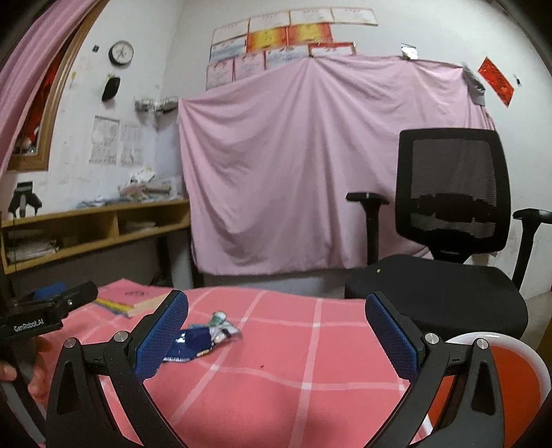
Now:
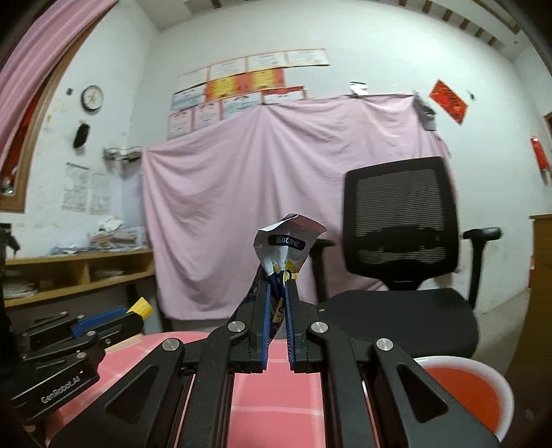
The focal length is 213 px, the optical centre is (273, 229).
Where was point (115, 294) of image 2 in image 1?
[145, 248]
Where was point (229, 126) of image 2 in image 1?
[274, 76]
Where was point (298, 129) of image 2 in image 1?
[349, 84]
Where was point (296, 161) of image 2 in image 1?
[346, 115]
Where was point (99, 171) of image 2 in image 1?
[131, 123]
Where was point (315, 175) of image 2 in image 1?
[366, 132]
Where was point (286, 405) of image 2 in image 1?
[368, 379]
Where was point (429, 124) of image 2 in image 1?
[478, 98]
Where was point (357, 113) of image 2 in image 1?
[408, 75]
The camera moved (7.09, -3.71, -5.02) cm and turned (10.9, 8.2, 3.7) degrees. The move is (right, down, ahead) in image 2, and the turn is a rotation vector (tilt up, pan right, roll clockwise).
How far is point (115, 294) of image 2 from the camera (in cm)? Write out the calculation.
Same point in image 1: (145, 248)
Lens distortion: too large to triangulate
Depth ≈ 108.4 cm
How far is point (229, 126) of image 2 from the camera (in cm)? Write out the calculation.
Same point in image 1: (274, 76)
Lens distortion: too large to triangulate
Depth ≈ 113.6 cm
